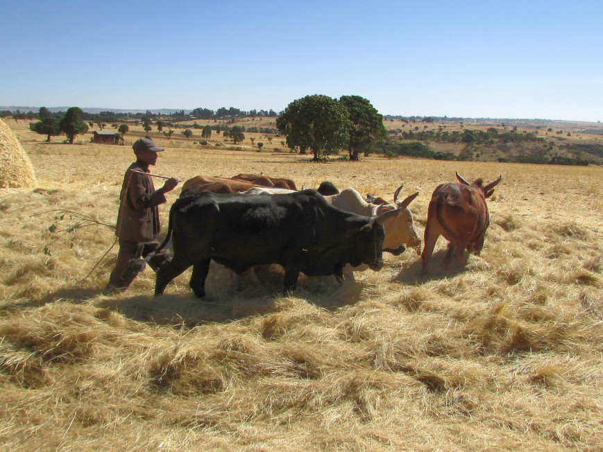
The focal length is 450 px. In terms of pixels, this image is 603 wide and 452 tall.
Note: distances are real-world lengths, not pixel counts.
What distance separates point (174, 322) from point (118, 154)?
28925mm

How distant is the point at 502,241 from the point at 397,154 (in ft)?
169

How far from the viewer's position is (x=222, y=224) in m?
4.85

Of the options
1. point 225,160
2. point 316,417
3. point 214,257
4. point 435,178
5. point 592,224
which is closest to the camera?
point 316,417

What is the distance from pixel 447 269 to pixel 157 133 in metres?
72.2

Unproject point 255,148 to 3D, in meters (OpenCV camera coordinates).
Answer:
(-5.88, -10.01, 56.97)

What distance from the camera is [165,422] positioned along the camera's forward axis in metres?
2.98

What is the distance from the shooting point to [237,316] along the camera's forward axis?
15.1ft

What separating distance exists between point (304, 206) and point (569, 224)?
5913mm

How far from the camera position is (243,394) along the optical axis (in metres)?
3.27

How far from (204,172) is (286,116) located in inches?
651

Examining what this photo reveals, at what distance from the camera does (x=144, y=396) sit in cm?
326

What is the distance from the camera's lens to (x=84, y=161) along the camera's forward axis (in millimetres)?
23056

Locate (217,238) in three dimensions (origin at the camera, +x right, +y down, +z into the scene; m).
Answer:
(-0.92, 0.14, 4.85)

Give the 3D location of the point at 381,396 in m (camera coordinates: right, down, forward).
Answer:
(0.58, 1.25, 3.26)

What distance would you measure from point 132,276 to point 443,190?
4222 millimetres

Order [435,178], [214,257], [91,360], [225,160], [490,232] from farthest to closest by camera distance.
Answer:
[225,160]
[435,178]
[490,232]
[214,257]
[91,360]

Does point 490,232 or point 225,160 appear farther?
point 225,160

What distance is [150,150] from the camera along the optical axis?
506cm

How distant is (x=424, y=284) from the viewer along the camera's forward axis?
18.6ft

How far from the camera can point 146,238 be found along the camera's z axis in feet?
16.5

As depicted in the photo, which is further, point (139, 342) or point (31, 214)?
point (31, 214)

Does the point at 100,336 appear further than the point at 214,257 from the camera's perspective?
No
